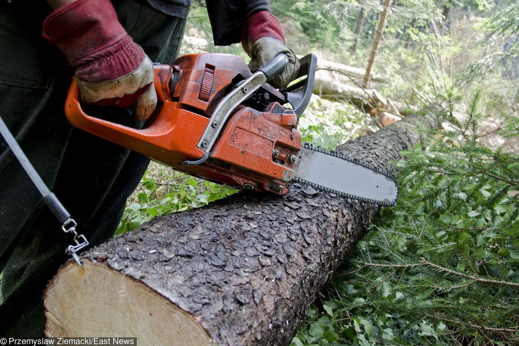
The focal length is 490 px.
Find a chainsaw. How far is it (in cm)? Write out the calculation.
Location: (239, 129)
Edge pixels: (72, 84), (394, 181)
Size in pixels = sqrt((394 - 72)^2 + (181 - 84)^2) = 336 px
Physical size: about 68.7 cm
Depth = focal length * physical size / size in pixels = 490 * 68.7 / 336 = 100.2 cm
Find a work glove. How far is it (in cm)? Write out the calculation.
Location: (268, 46)
Edge pixels: (250, 16), (288, 82)
Size in pixels = sqrt((288 - 250)^2 + (82 - 16)^2) = 76 px
Physical size: about 17.7 cm
Depth = focal length * physical size / size in pixels = 490 * 17.7 / 76 = 114.1 cm
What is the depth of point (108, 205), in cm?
114.0
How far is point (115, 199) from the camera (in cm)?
115.1
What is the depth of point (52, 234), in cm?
102.7
